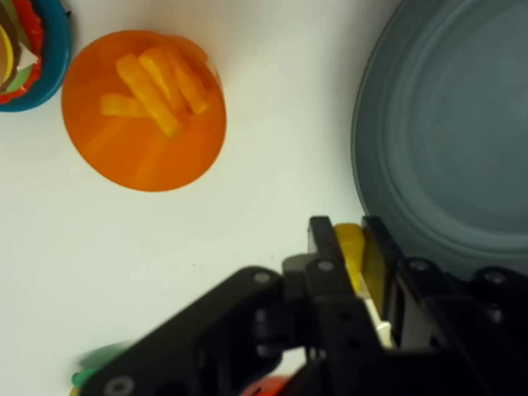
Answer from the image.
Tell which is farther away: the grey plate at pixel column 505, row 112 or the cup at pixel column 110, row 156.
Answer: The grey plate sits farther back.
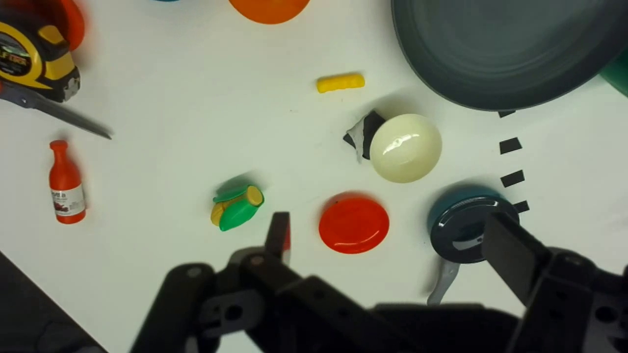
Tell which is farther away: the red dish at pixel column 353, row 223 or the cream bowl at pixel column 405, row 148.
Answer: The red dish sits farther back.
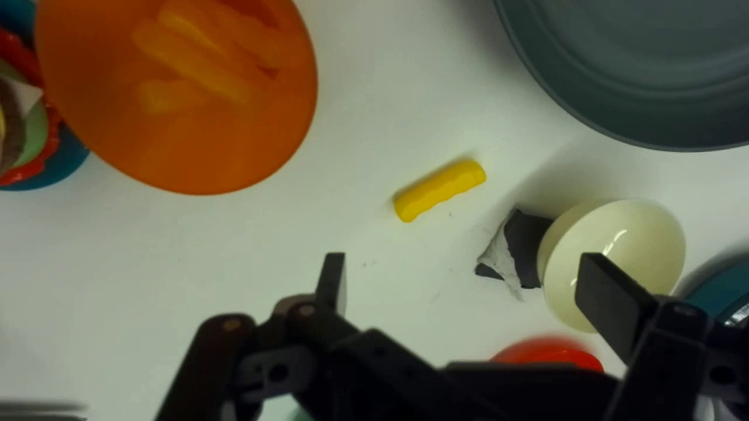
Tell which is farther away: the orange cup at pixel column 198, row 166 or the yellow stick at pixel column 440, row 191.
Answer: The yellow stick sits farther back.
